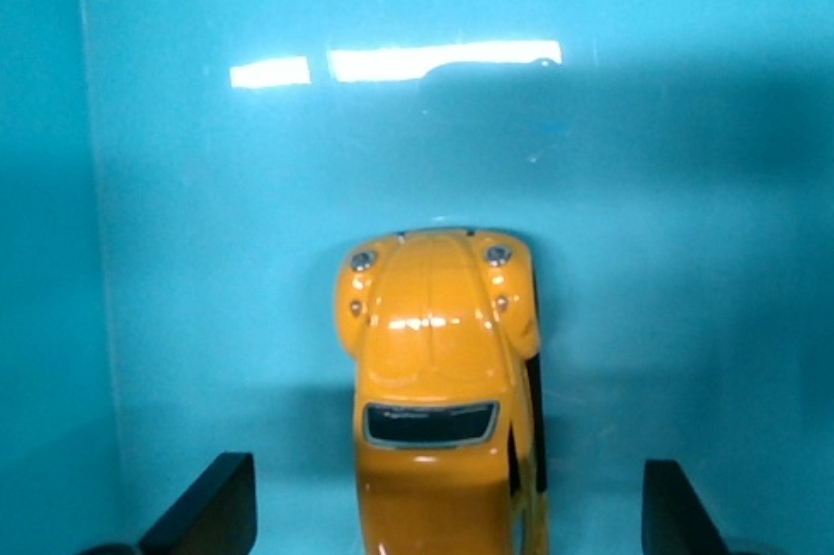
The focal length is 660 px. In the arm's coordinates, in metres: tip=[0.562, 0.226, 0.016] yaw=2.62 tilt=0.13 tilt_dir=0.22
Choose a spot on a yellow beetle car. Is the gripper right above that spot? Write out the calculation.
Yellow beetle car: pixel (443, 428)
Spot straight below the gripper: (450, 496)
Error right in the image ≈ 0.001 m
Error up in the image ≈ 0.024 m
Image right, in the arm's axes = (cos(yaw), sin(yaw)) = (cos(2.62), sin(2.62)) = (-0.867, 0.498)
Image up, in the arm's axes = (-sin(yaw), cos(yaw)) = (-0.498, -0.867)
Move = error right * image right + error up * image up = 0.001 * (-0.867, 0.498) + 0.024 * (-0.498, -0.867) = (-0.013, -0.020) m
Goal = tip + move = (0.562, 0.226) + (-0.013, -0.020) = (0.549, 0.206) m
Length of the move = sqrt((-0.013)^2 + (-0.020)^2) = 0.024 m
Lined up (within 0.02 m)? 0.024 >= 0.02, so no
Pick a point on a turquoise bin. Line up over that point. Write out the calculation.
Turquoise bin: pixel (742, 137)
Spot straight below the gripper: (450, 496)
Error right in the image ≈ 0.072 m
Error up in the image ≈ 0.086 m
Image right, in the arm's axes = (cos(yaw), sin(yaw)) = (cos(2.62), sin(2.62)) = (-0.867, 0.498)
Image up, in the arm's axes = (-sin(yaw), cos(yaw)) = (-0.498, -0.867)
Move = error right * image right + error up * image up = 0.072 * (-0.867, 0.498) + 0.086 * (-0.498, -0.867) = (-0.105, -0.039) m
Goal = tip + move = (0.562, 0.226) + (-0.105, -0.039) = (0.457, 0.187) m
Length of the move = sqrt((-0.105)^2 + (-0.039)^2) = 0.112 m
Lined up before moving (within 0.02 m)? 0.112 >= 0.02, so no
